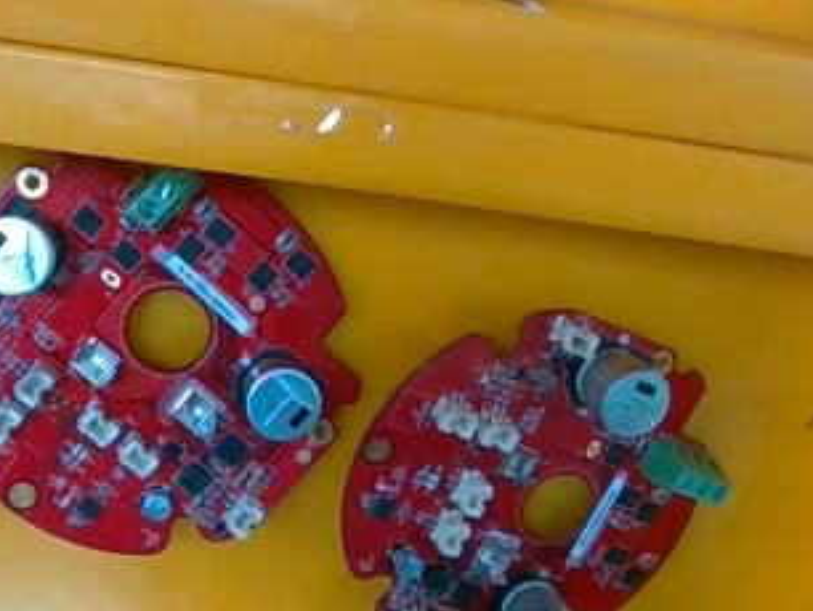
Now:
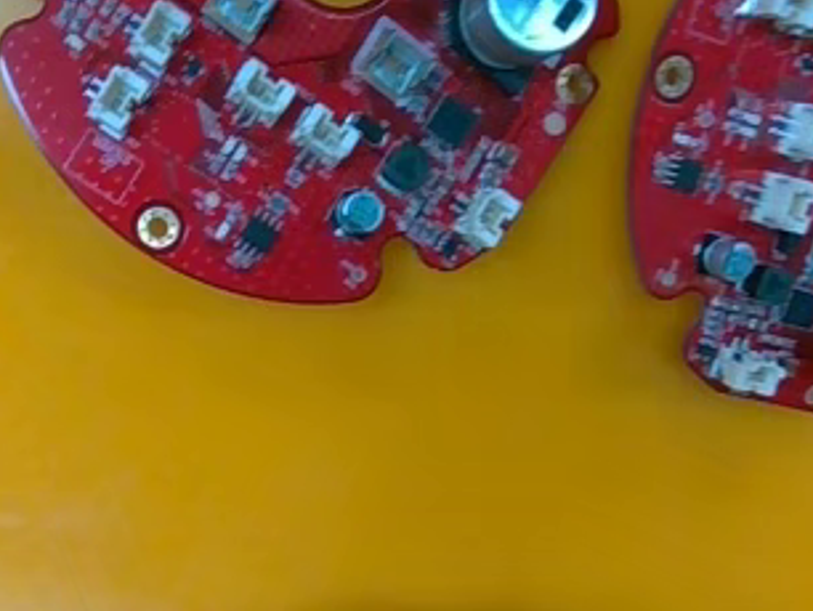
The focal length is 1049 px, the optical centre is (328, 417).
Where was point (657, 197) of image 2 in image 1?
[362, 519]
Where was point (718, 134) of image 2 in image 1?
[408, 484]
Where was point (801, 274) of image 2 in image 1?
[465, 571]
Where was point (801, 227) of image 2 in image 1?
[455, 552]
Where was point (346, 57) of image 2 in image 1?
[163, 402]
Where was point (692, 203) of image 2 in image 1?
[387, 523]
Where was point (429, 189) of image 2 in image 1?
[209, 490]
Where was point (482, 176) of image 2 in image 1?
[247, 485]
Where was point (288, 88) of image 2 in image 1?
[115, 429]
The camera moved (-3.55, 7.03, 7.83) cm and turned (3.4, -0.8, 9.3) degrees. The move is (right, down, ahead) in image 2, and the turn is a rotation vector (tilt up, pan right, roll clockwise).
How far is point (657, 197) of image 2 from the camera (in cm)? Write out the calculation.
Same point in image 1: (362, 519)
Lens distortion: small
Without the rotation = (362, 519) rotated by (-3.4, 0.8, -9.3) degrees = (398, 574)
Disparity in y = 574 - 197 = 377 px
Pixels from centre = 574 - 417 = 157 px
Depth = (focal length * move down - pixels from centre * move ahead) / disparity = (1049 * 7.03 - 157 * 7.83) / 377 = (7374.47 - 1229.31) / 377 = 6145.16 / 377 = 16.3 cm
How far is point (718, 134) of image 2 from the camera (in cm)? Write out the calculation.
Same point in image 1: (408, 484)
Lens distortion: small
Without the rotation = (408, 484) rotated by (-3.4, 0.8, -9.3) degrees = (438, 532)
Disparity in y = 532 - 134 = 398 px
Pixels from centre = 532 - 417 = 115 px
Depth = (focal length * move down - pixels from centre * move ahead) / disparity = (1049 * 7.03 - 115 * 7.83) / 398 = (7374.47 - 900.45) / 398 = 6474.02 / 398 = 16.3 cm
